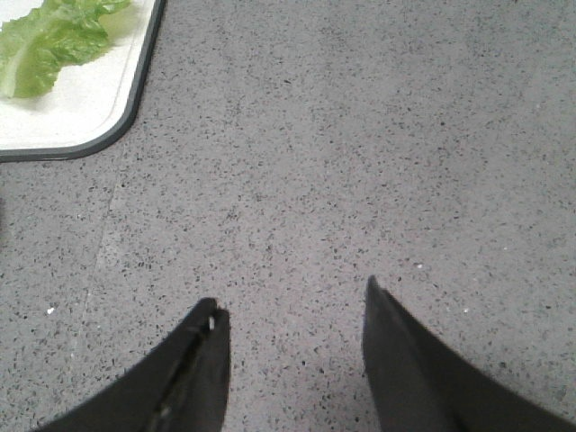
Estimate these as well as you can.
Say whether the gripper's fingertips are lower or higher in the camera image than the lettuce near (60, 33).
lower
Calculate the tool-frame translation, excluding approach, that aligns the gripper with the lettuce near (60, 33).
left 20 cm, up 7 cm
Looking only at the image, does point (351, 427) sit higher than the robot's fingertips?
no
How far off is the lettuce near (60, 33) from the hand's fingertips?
37 cm
